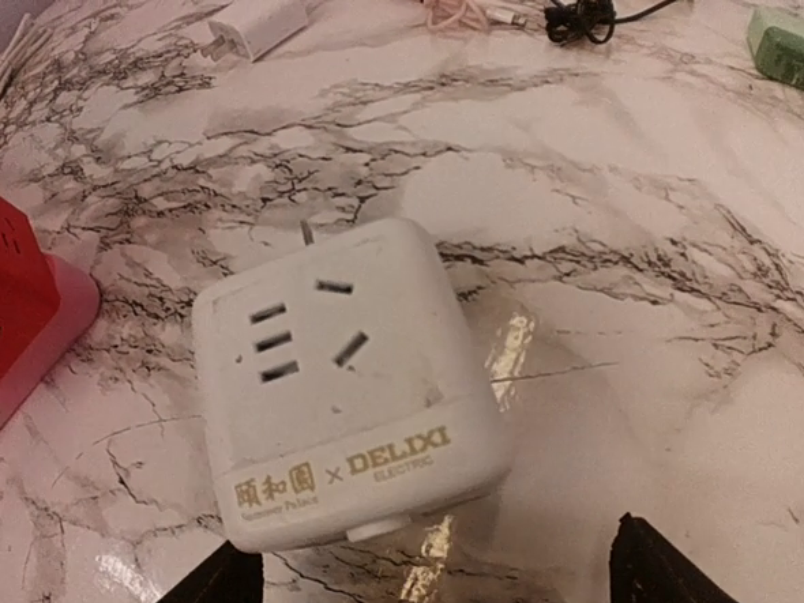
Suppose the white square socket adapter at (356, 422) doesn't move. Would the red cube socket have to travel farther from the camera or closer to the camera to reach it? Format: JSON
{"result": "closer"}
On screen, must the red cube socket move down or up to reach the white square socket adapter? Format: JSON
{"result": "down"}
To get to the white square socket adapter, must the red cube socket move right or left in the picture? Format: JSON
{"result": "right"}
